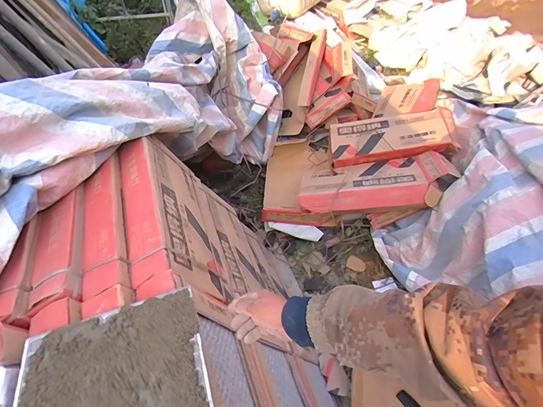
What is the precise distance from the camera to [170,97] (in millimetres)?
1203

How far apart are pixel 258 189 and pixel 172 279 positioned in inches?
51.56

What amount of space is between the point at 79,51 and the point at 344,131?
4.713ft

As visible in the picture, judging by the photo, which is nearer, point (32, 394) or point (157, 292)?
point (32, 394)

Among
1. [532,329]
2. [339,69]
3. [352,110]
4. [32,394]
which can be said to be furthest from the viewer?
[352,110]

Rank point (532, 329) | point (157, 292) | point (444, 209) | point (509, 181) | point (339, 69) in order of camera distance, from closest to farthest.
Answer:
point (532, 329)
point (157, 292)
point (509, 181)
point (444, 209)
point (339, 69)

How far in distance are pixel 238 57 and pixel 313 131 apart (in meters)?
0.651

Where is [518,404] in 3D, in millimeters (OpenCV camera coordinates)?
(212, 172, 273)

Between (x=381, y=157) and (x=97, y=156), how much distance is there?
1.363 metres

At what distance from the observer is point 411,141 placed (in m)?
1.711

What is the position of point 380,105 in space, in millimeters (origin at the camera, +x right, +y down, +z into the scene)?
(750, -673, 2187)

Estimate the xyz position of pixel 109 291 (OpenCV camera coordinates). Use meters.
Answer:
(-0.330, 0.179, 0.648)

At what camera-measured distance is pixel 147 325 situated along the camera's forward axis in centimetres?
57.1

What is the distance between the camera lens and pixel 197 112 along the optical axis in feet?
4.221

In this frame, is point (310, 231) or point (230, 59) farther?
point (230, 59)

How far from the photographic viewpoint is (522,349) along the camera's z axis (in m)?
0.269

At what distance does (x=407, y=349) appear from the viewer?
377mm

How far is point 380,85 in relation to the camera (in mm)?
2603

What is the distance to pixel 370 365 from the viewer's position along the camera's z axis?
0.399 meters

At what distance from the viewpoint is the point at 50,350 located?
0.549 metres

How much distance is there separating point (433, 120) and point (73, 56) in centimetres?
187.4

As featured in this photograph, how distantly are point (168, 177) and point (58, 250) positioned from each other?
0.353 meters

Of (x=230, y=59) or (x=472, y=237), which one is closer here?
(x=472, y=237)
